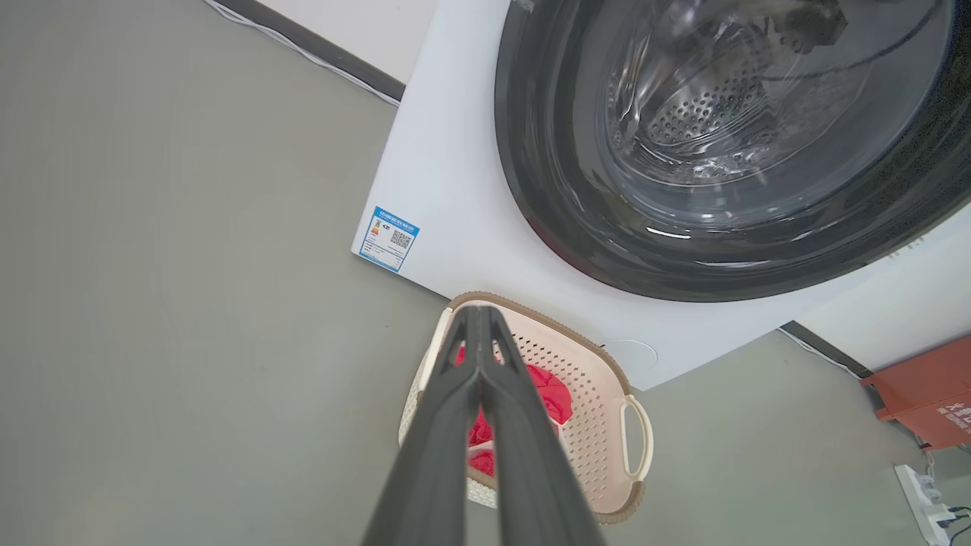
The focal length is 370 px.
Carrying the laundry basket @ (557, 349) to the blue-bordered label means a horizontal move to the left in the frame.
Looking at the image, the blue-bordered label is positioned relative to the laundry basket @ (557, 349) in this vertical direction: up.
